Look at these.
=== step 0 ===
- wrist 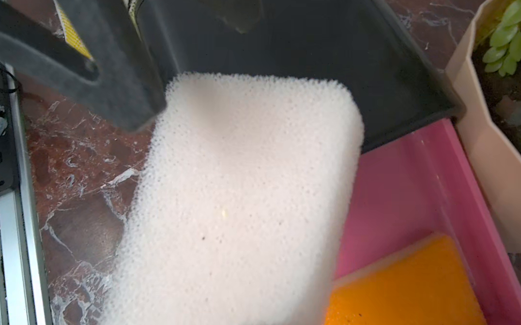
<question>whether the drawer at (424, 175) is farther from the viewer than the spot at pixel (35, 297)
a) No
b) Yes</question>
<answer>a) No</answer>
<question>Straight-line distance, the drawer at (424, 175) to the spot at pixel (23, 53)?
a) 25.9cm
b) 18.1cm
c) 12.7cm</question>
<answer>a) 25.9cm</answer>
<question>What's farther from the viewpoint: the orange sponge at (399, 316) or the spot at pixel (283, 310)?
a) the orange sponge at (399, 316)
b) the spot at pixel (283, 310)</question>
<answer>a) the orange sponge at (399, 316)</answer>
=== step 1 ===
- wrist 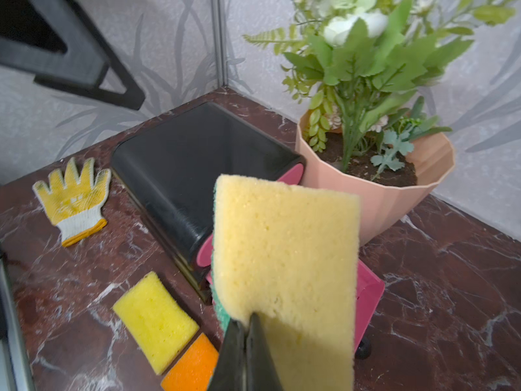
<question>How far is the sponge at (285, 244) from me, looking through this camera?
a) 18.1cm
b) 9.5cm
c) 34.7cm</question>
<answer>b) 9.5cm</answer>
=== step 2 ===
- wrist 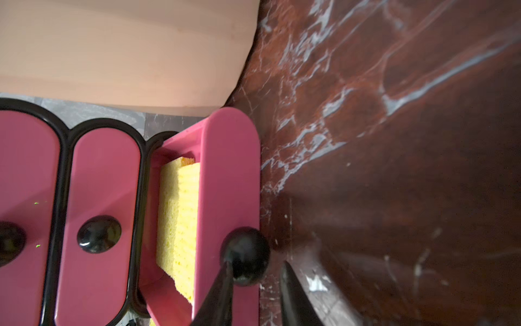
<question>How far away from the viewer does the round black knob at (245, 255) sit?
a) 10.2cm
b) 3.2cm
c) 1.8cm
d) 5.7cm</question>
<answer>a) 10.2cm</answer>
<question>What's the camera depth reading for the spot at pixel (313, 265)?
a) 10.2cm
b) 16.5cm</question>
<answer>a) 10.2cm</answer>
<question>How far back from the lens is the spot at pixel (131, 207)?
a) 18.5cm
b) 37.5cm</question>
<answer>a) 18.5cm</answer>
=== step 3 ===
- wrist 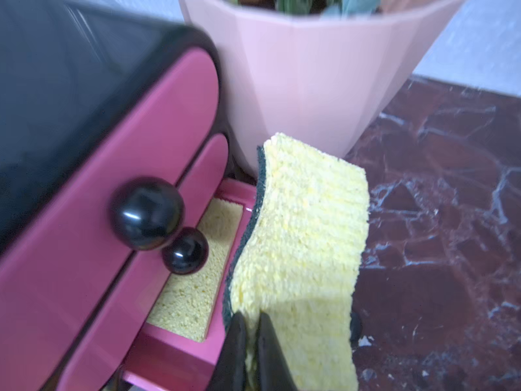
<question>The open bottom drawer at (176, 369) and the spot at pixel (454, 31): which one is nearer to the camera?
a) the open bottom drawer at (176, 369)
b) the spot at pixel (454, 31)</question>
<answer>a) the open bottom drawer at (176, 369)</answer>
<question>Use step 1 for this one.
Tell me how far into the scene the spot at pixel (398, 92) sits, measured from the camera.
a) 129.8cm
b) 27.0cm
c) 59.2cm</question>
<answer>b) 27.0cm</answer>
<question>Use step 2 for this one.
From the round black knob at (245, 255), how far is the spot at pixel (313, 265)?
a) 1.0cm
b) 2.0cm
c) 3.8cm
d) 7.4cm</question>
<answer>c) 3.8cm</answer>
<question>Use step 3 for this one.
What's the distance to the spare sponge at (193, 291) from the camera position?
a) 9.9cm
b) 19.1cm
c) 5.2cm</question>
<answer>b) 19.1cm</answer>
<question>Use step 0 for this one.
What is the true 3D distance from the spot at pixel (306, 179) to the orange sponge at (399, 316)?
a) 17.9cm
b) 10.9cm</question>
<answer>a) 17.9cm</answer>
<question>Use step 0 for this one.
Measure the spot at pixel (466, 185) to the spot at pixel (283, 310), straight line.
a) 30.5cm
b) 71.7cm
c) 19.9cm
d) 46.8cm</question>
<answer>c) 19.9cm</answer>
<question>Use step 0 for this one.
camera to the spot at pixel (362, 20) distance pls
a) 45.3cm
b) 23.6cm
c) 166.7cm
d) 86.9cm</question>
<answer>b) 23.6cm</answer>
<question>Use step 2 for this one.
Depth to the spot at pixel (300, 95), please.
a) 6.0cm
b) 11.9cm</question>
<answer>b) 11.9cm</answer>
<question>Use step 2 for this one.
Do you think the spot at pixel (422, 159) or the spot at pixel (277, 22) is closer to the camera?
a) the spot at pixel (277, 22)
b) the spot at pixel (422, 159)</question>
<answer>b) the spot at pixel (422, 159)</answer>
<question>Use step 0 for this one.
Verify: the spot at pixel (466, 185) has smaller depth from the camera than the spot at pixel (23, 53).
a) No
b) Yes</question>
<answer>a) No</answer>
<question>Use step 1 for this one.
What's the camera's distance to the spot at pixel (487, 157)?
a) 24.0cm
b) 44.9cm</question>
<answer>b) 44.9cm</answer>
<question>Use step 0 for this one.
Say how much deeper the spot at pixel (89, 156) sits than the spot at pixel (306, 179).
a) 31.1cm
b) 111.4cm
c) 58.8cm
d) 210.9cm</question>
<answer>a) 31.1cm</answer>
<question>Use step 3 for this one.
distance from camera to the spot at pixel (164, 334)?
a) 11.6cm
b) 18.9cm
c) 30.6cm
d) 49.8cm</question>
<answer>b) 18.9cm</answer>
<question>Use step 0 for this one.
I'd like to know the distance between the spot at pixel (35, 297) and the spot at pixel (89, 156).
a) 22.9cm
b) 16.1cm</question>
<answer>b) 16.1cm</answer>
